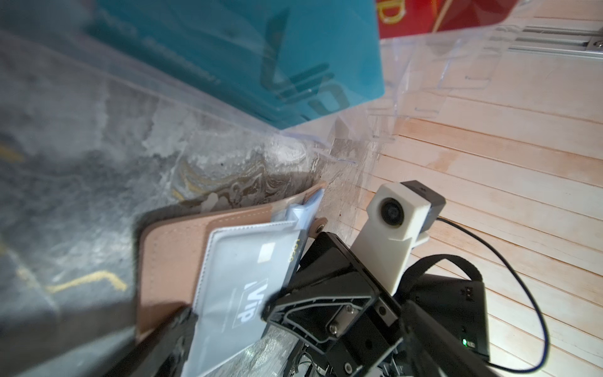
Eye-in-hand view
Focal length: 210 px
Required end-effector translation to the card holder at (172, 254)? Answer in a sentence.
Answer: For the tool tip to get to the card holder at (172, 254), move it 45 millimeters to the left, 34 millimeters up and 2 millimeters back.
